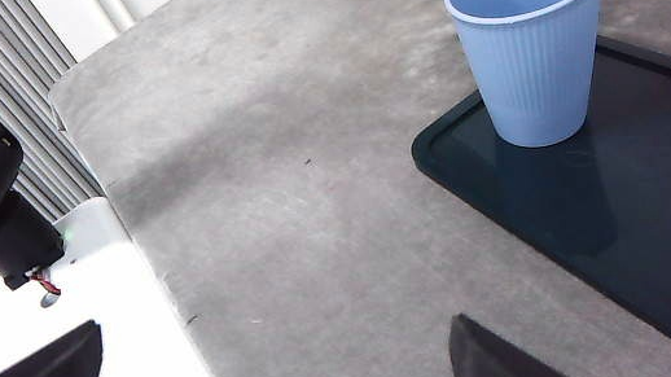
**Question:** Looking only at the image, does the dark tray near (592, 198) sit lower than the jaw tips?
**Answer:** no

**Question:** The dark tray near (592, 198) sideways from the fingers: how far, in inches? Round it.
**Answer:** right 7

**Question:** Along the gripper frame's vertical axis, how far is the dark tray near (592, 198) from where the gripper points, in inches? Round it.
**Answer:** down 2

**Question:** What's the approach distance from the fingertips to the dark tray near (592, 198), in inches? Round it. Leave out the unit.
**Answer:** 8

